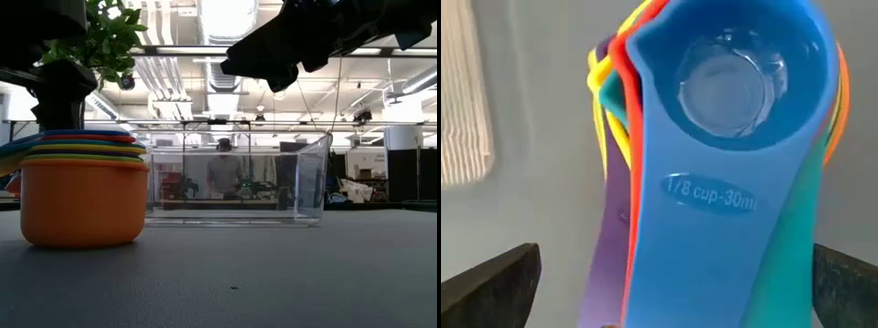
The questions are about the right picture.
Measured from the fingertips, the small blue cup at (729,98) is 5.0 centimeters away.
